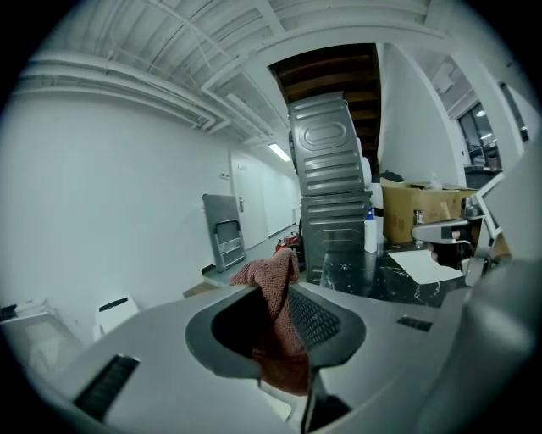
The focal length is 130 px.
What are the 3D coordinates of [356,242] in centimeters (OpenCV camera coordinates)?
(60.9, 17.5, 84.1)

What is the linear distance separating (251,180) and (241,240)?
1512mm

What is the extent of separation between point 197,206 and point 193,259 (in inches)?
29.58

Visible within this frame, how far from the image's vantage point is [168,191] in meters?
1.314

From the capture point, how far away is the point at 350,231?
2.807 ft

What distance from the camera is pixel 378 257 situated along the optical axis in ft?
1.431

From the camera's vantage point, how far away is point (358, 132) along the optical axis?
153.6 centimetres

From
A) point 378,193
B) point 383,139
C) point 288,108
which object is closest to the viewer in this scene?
point 288,108

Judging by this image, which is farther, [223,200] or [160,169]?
[223,200]

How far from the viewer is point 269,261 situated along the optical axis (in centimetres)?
11.4

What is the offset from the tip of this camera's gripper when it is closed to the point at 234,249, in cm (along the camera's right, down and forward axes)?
(-62.6, 44.4, 184.4)

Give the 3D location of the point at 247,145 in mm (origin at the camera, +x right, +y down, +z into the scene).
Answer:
(-620, -1778, 2849)

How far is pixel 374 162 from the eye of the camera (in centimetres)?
190.6

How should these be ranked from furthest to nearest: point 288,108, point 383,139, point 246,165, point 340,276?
point 246,165 > point 383,139 > point 288,108 > point 340,276

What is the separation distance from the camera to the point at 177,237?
1.376 m

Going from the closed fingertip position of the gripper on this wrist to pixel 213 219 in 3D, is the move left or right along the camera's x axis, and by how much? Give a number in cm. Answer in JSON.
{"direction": "left", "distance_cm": 84.3}

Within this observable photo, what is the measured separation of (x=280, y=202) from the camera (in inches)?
173.59

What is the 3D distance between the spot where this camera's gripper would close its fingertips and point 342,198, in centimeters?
91.0

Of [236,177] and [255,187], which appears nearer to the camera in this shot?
[236,177]

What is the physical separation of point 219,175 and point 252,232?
1404 millimetres

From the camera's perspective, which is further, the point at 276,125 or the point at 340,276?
the point at 276,125

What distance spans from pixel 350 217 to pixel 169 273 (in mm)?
1941

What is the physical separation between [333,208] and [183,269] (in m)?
1.816

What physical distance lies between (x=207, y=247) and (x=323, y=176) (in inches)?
69.68

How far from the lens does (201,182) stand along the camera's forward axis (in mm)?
1772

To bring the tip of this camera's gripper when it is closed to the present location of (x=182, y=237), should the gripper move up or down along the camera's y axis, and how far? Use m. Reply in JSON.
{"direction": "down", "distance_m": 0.197}

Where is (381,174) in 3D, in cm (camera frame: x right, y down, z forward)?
(125.8, -51.3, 118.8)
